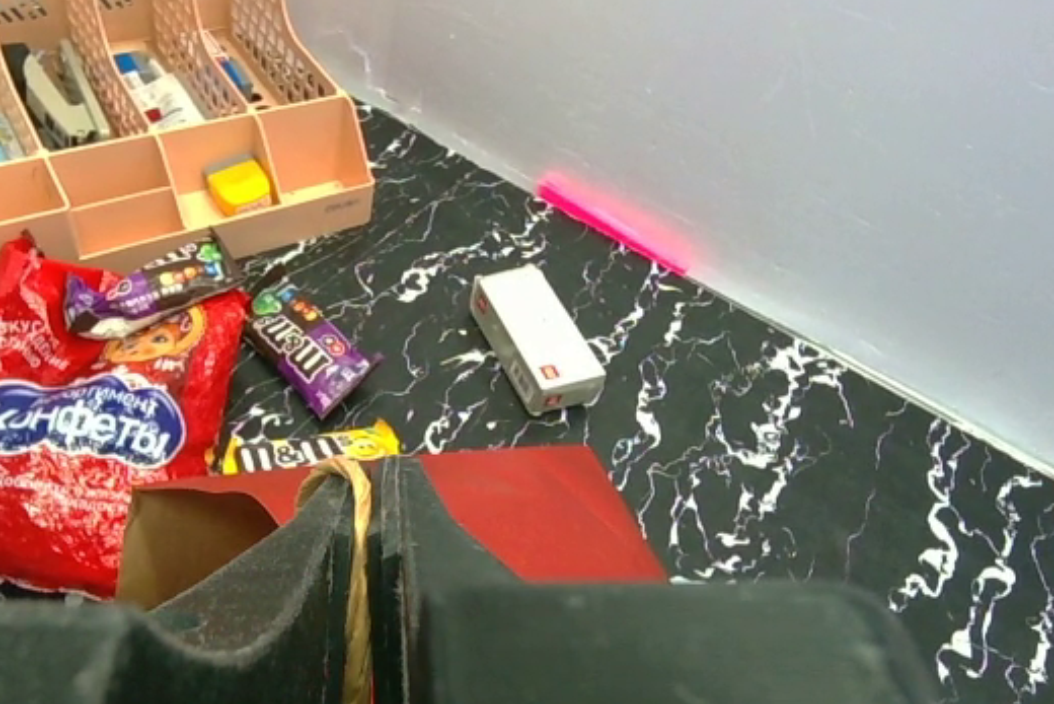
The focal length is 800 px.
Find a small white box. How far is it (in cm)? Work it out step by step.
Location: (552, 368)
Edges: (500, 360), (570, 319)
Apparent size = √((570 - 500)² + (360 - 319)²) = 81 px
Real size ≈ 6.1 cm
Distance from the camera = focal length · real size / apparent size = 800 · 6.1 / 81 = 60.2 cm
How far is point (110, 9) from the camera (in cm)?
76.5
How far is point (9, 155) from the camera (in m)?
0.630
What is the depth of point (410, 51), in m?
0.775
